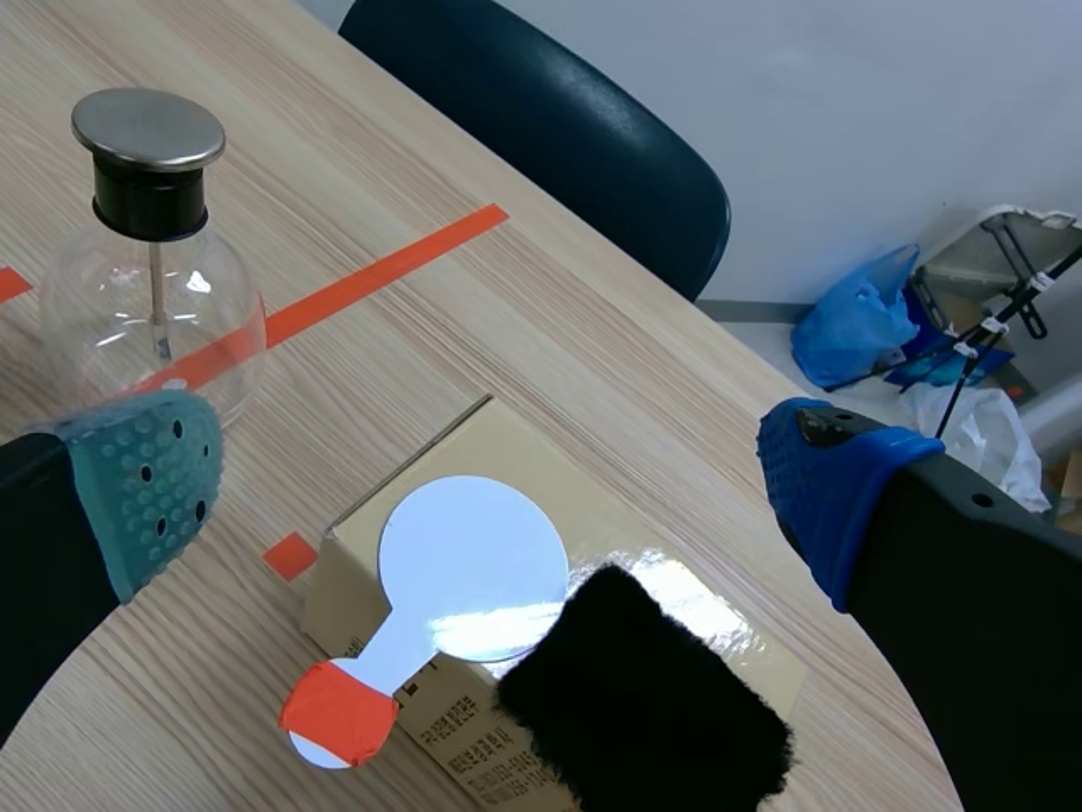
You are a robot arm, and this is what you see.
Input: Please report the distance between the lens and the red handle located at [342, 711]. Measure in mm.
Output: 192 mm
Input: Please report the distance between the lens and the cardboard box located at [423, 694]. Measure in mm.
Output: 249 mm
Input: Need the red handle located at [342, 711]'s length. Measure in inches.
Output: 1.2 in
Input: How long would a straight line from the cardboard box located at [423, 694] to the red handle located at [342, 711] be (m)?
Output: 0.061 m
